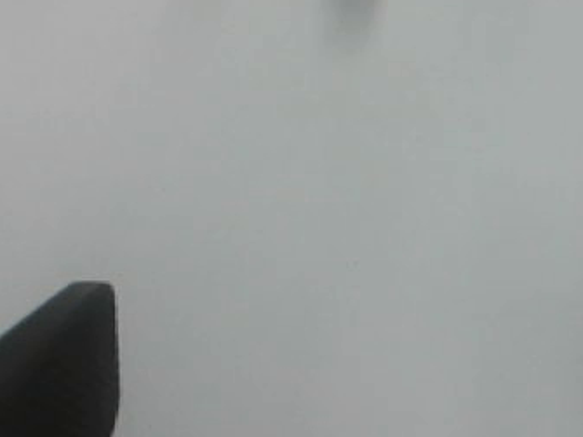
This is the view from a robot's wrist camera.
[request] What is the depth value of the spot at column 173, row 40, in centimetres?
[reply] 46.6 cm
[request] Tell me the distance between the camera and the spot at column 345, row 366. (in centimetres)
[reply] 36.4 cm
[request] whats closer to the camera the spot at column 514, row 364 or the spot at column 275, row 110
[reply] the spot at column 514, row 364
